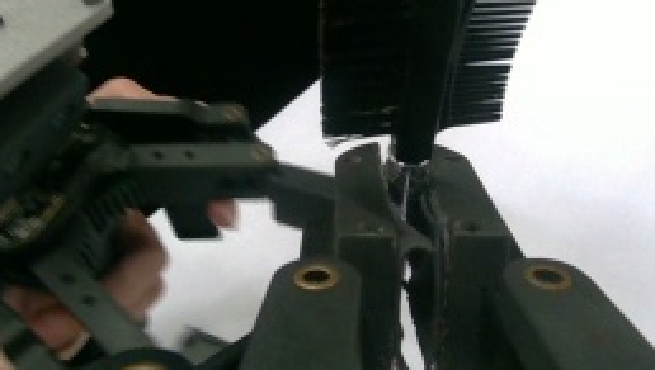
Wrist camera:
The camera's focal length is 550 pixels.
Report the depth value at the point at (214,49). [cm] Roughly 107.2 centimeters.
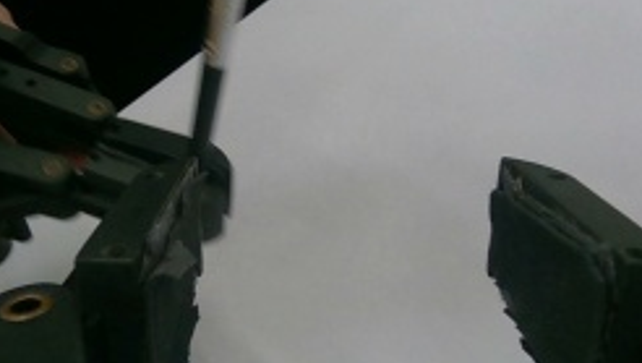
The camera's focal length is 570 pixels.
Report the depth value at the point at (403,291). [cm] Roughly 23.9 centimeters.
